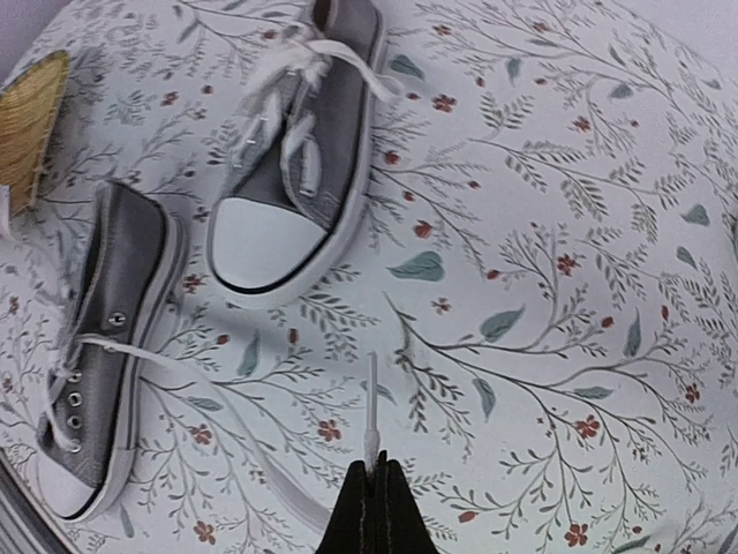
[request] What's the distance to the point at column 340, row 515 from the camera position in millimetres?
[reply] 67 millimetres
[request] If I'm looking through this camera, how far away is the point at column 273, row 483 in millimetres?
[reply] 220 millimetres
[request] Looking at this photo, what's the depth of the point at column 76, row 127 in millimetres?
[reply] 305 millimetres
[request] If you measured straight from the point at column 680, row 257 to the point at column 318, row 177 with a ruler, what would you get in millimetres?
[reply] 259 millimetres
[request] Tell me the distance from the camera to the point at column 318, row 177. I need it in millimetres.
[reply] 219 millimetres
